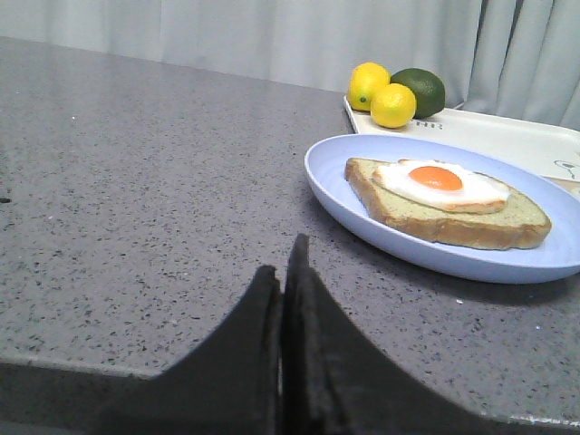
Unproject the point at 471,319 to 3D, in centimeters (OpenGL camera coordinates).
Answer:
(10.1, -6.8, -25.1)

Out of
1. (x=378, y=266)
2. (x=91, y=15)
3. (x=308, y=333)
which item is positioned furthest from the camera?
(x=91, y=15)

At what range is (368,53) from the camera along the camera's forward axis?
756 mm

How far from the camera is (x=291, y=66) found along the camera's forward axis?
0.77 metres

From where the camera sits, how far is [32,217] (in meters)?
0.28

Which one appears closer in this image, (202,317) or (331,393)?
(331,393)

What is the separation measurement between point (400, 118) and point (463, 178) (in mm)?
230

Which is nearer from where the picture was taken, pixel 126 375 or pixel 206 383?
pixel 206 383

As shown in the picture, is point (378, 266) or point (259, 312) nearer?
point (259, 312)

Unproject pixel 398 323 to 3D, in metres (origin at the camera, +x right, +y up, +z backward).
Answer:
(0.057, -0.067, -0.237)

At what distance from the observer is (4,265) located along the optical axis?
231mm

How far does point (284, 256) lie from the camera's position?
279mm

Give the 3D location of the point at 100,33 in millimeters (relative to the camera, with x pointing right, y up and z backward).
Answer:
(-312, 267, -732)

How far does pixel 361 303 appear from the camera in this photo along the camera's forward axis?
248 millimetres

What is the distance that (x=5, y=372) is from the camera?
0.588 feet

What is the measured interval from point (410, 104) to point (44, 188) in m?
0.43

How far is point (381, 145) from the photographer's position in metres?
0.44

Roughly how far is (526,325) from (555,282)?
6.9cm

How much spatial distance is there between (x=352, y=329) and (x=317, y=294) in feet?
0.05

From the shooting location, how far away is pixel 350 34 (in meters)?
0.74

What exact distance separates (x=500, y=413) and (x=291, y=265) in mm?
134

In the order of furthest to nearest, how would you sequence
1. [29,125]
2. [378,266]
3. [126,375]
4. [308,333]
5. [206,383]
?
[29,125]
[378,266]
[126,375]
[308,333]
[206,383]

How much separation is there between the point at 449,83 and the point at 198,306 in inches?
26.95
